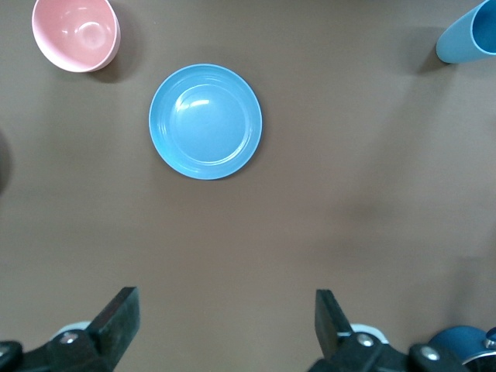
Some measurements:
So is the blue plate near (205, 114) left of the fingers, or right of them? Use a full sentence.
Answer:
From the hand's current position, the blue plate is to the left.
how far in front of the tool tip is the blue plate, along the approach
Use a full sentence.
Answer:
The gripper's remaining advance to be level with the blue plate is 0.395 meters.
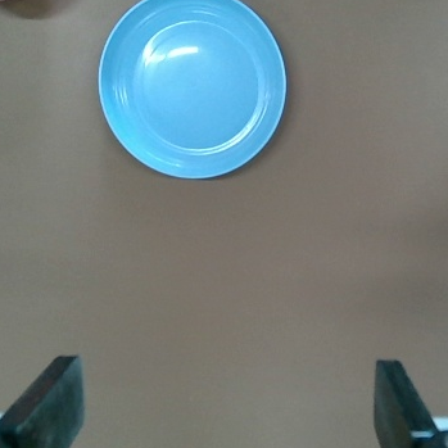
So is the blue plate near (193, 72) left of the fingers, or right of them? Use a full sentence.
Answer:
From the hand's current position, the blue plate is to the left.
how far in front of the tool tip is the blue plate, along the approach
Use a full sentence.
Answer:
The gripper's remaining advance to be level with the blue plate is 0.396 meters.
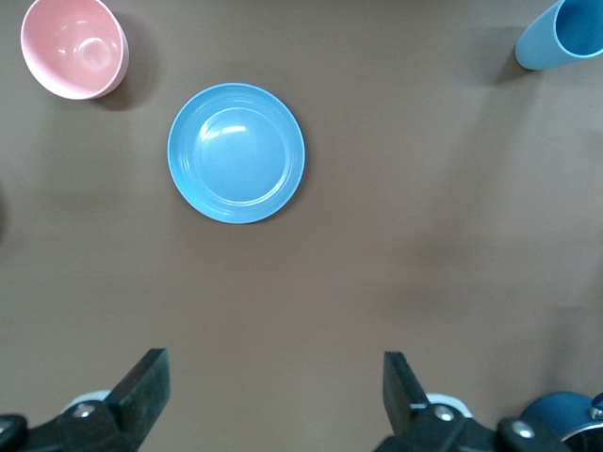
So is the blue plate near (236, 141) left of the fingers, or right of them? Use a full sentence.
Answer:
From the hand's current position, the blue plate is to the left.
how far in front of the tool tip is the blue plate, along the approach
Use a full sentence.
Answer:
The gripper's remaining advance to be level with the blue plate is 0.394 meters.
